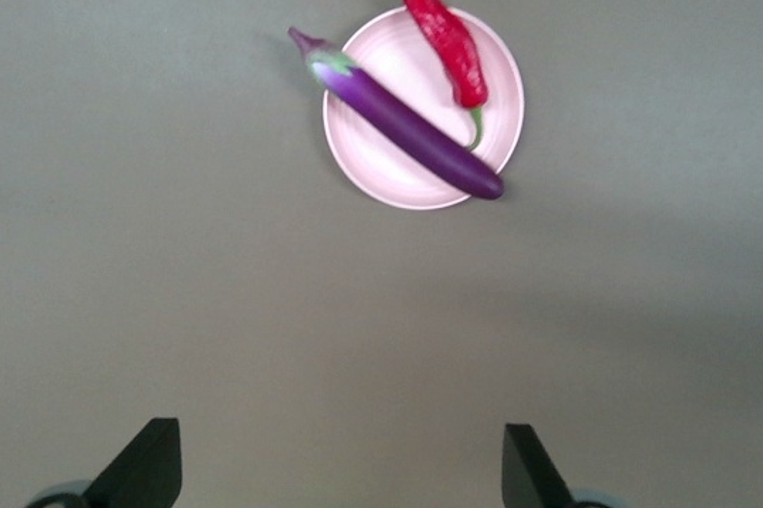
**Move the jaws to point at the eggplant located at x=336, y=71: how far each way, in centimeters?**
2.7 left, then 19.3 up

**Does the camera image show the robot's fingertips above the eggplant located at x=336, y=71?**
no

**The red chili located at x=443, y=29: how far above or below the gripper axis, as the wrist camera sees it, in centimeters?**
23.1 up

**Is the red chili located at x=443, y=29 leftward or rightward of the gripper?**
right

